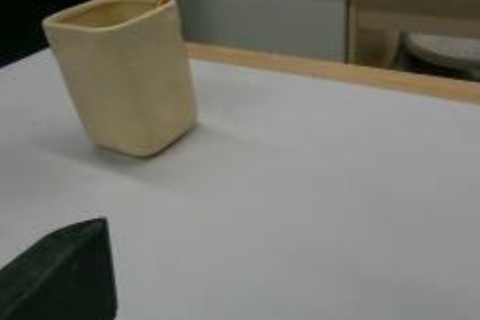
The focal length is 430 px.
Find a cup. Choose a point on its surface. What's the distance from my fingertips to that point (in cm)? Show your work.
Where the fingertips would meet: at (306, 231), depth ≈ 11.2 cm
Cup: at (114, 36), depth ≈ 28.7 cm
Forward = object depth − fingertip depth = 28.7 − 11.2 = 17.5 cm
Right of the fingertips ≈ -11.6 cm
Down from the fingertips ≈ -12.2 cm
Total distance = √(forward² + right² + down²) = √(17.5² + (-11.6)² + (-12.2)²) = 24.3 cm
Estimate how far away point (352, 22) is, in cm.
144.2
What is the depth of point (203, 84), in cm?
46.7
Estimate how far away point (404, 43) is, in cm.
193.6
